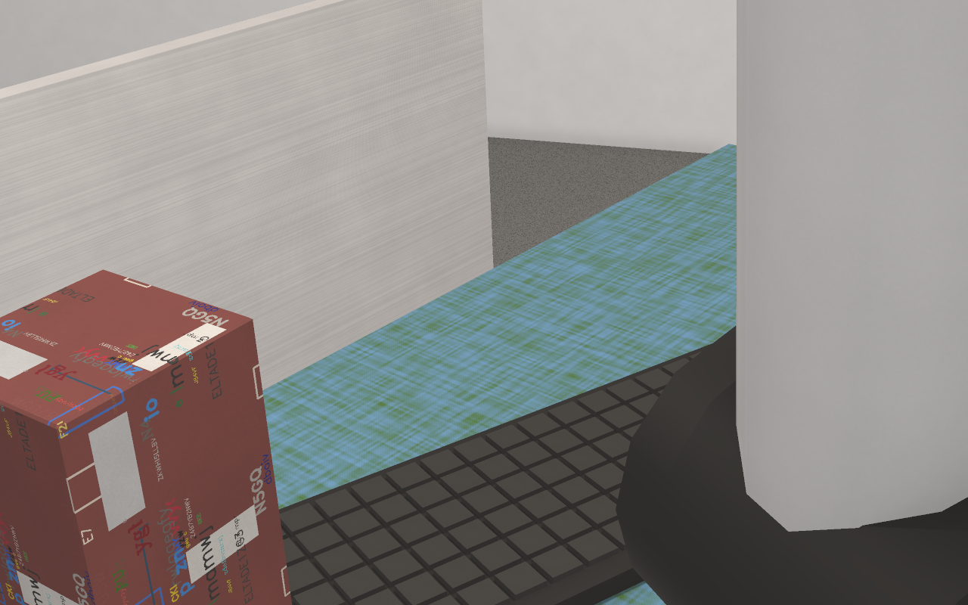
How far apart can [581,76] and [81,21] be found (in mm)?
1243

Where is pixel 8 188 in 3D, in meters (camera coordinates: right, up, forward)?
(-0.323, 0.077, 0.883)

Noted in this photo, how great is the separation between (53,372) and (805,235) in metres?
0.211

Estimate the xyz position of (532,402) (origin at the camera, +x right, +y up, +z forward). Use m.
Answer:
(0.027, -0.055, 0.708)

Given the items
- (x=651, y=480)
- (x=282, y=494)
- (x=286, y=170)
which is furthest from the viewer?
(x=286, y=170)

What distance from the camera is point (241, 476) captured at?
404mm

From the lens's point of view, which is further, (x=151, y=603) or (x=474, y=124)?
(x=474, y=124)

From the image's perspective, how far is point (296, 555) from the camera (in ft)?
1.866

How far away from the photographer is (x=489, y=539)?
0.573m

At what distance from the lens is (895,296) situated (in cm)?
27.4

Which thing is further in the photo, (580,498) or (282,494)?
(282,494)

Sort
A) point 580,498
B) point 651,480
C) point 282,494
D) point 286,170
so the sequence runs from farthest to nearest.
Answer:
point 286,170
point 282,494
point 580,498
point 651,480

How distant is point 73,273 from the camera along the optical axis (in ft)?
3.087

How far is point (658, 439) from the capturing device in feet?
1.199

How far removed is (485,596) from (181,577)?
0.178 m

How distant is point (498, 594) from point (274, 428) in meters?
0.204

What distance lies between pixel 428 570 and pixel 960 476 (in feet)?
1.010

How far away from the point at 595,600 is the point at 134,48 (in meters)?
2.795

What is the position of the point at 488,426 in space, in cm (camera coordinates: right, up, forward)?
(0.2, -6.6, 68.8)

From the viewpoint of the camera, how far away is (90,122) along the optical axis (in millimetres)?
918

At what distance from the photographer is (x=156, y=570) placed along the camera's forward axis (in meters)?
0.382

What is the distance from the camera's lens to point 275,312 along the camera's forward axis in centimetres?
110.4
